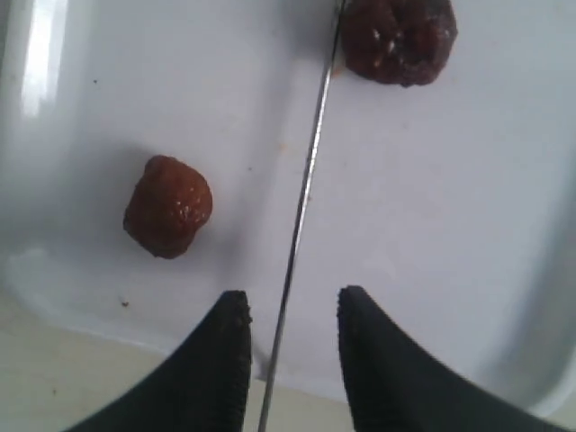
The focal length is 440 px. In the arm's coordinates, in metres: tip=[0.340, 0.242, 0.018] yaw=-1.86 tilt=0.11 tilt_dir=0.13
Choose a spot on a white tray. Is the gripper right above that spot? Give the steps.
White tray: pixel (443, 209)
Spot straight below the gripper: (293, 274)
Offset right in the image ≈ 0.047 m
Offset up in the image ≈ 0.023 m
Image right, in the arm's axes = (cos(yaw), sin(yaw)) = (cos(-1.86), sin(-1.86)) = (-0.285, -0.958)
Image up, in the arm's axes = (-sin(yaw), cos(yaw)) = (0.958, -0.285)
Move = offset right × image right + offset up × image up = 0.047 × (-0.285, -0.958) + 0.023 × (0.958, -0.285) = (0.009, -0.052) m
New position = tip + move = (0.340, 0.242) + (0.009, -0.052) = (0.349, 0.190) m
Length of the move = √(0.009² + (-0.052)²) = 0.053 m
Lined up (within 0.02 m)? 0.053 ≥ 0.02, so no
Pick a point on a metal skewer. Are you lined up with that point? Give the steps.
Metal skewer: pixel (327, 76)
Spot straight below the gripper: (293, 274)
Offset right in the image ≈ 0.008 m
Offset up in the image ≈ 0.065 m
Image right, in the arm's axes = (cos(yaw), sin(yaw)) = (cos(-1.86), sin(-1.86)) = (-0.285, -0.958)
Image up, in the arm's axes = (-sin(yaw), cos(yaw)) = (0.958, -0.285)
Move = offset right × image right + offset up × image up = 0.008 × (-0.285, -0.958) + 0.065 × (0.958, -0.285) = (0.060, -0.026) m
New position = tip + move = (0.340, 0.242) + (0.060, -0.026) = (0.400, 0.216) m
Length of the move = √(0.060² + (-0.026)²) = 0.065 m
Lined up (within 0.02 m)? 0.065 ≥ 0.02, so no
